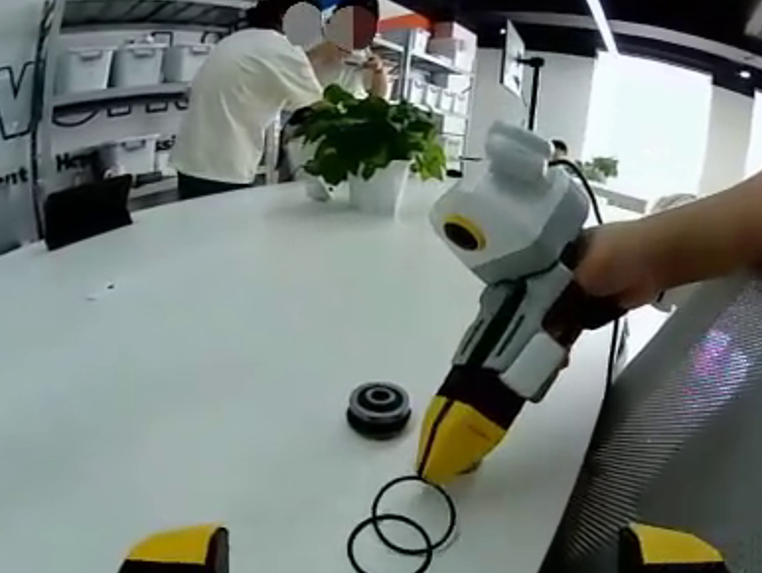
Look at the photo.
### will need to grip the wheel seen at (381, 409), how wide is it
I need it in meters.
0.044 meters or so.

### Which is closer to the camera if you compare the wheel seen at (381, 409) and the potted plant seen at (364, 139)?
The closer one is the wheel.

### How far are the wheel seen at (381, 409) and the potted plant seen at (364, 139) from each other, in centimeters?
It's about 76.6 centimeters.

